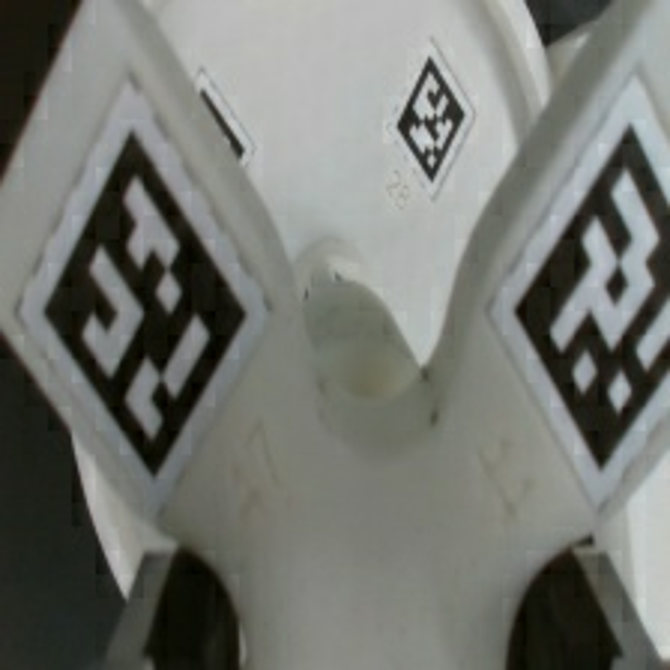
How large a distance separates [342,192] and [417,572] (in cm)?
13.2

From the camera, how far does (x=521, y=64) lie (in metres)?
0.19

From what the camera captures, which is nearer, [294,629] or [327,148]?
[294,629]

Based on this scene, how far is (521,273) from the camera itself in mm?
60

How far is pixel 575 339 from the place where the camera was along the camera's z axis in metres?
0.06

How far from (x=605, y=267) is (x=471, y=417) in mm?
20

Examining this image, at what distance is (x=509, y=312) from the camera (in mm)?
62

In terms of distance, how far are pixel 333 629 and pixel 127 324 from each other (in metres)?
0.04

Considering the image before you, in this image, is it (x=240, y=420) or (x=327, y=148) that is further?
(x=327, y=148)

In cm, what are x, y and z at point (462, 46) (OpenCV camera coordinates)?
(4.9, -6.4, 19.0)

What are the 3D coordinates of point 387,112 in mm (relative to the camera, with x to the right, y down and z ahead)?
(19, -49, 191)

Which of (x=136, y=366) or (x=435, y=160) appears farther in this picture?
(x=435, y=160)

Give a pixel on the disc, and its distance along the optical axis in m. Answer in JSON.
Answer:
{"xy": [360, 91], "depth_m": 0.189}

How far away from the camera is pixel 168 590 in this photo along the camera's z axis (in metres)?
0.07

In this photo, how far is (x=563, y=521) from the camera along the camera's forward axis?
2.72 inches

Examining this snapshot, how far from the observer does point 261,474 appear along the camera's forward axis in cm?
6.8

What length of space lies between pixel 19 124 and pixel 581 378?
0.658 feet

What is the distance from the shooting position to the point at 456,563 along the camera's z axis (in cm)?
7.2
